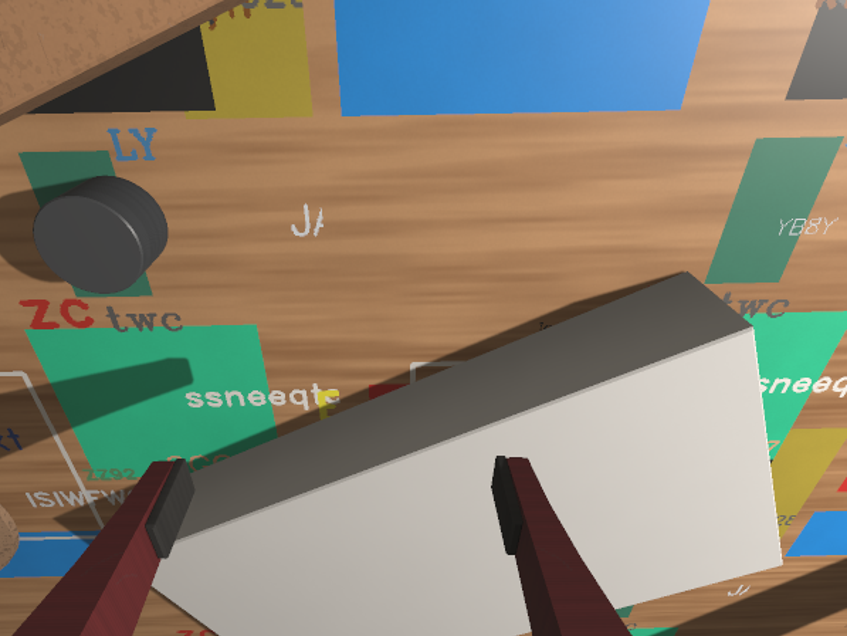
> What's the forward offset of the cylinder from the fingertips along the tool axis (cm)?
~6.0 cm
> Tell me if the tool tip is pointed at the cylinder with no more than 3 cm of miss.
no
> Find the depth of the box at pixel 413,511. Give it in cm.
~18.4 cm
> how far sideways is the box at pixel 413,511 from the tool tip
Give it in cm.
right: 1.9 cm
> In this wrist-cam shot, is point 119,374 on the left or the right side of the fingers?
left
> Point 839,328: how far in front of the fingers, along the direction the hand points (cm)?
~8.3 cm
